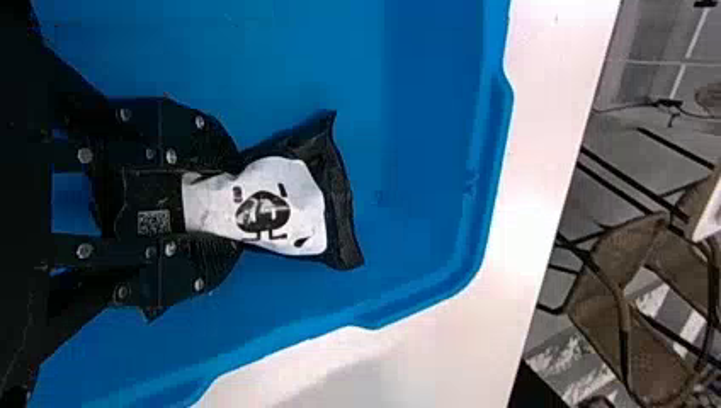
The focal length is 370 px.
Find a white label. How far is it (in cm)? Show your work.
Position in the image: (293, 204)
Endpoints: (255, 160), (255, 245)
Span in pixels = 245 - 160 = 85 px
Physical span ≈ 4.0 cm
Distance from the camera = focal length · physical span / span in pixels = 370 · 4.0 / 85 = 17.4 cm
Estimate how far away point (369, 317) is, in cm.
19.9
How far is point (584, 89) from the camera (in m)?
0.31
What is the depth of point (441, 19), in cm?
17.1
